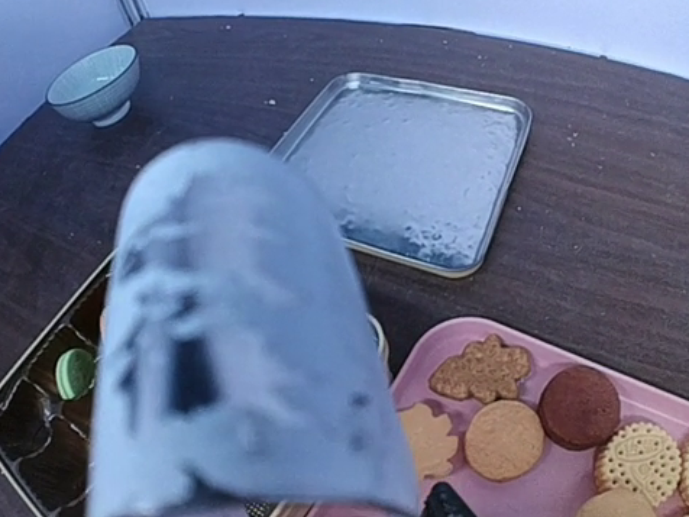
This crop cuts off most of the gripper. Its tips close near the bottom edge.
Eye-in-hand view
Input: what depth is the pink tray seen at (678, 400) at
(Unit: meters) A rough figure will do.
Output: 0.20 m
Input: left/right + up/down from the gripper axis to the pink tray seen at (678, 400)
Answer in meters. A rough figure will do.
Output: 0.19 m to the right, then 0.07 m down
